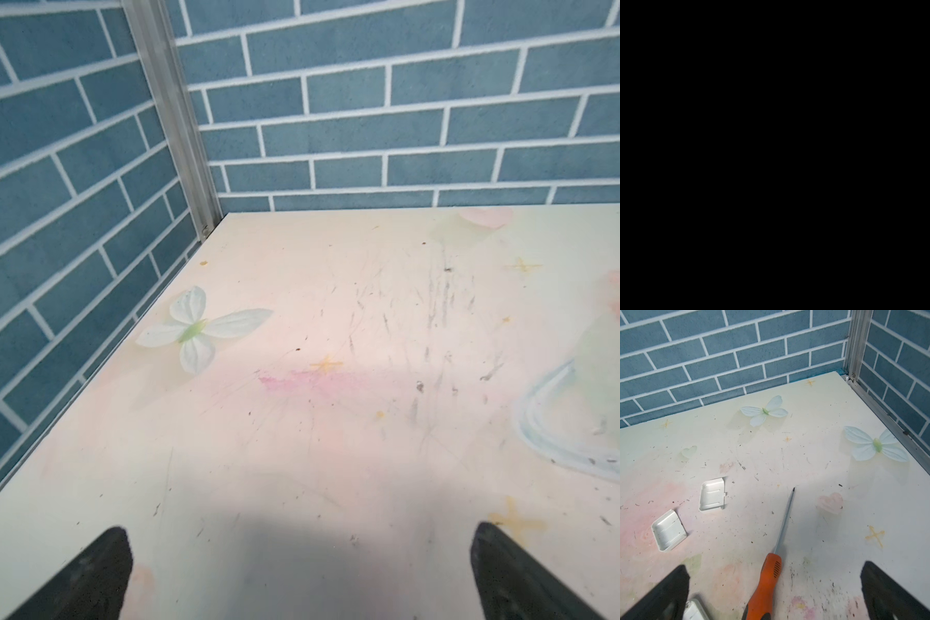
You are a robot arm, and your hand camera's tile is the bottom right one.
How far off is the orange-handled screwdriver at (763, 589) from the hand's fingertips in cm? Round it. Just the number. 11
